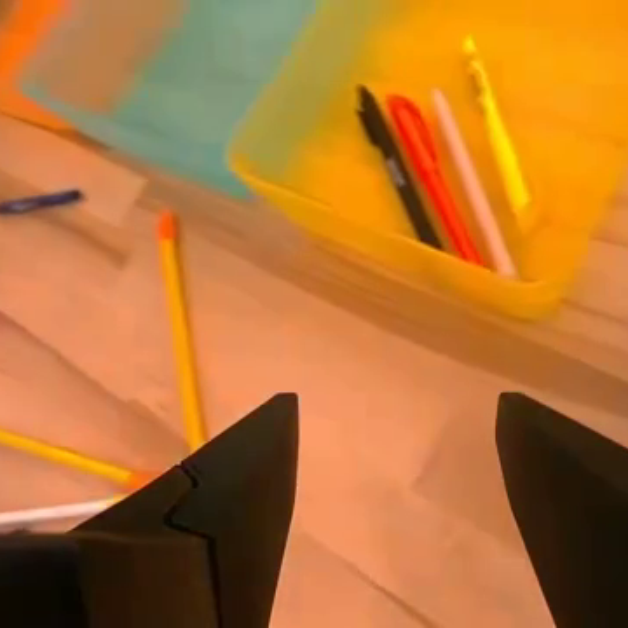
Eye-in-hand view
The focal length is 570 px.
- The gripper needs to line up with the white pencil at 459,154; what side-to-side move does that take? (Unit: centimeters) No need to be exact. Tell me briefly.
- Best guess: 5 cm right.
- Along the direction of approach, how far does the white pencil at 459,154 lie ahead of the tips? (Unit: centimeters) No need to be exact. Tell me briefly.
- 23 cm.
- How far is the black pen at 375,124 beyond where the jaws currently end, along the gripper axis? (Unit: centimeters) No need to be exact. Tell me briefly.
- 27 cm along the approach axis.
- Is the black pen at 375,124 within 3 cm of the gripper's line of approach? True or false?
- False.
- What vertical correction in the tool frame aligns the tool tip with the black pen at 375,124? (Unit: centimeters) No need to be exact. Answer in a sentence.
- Move the gripper 4 cm up.
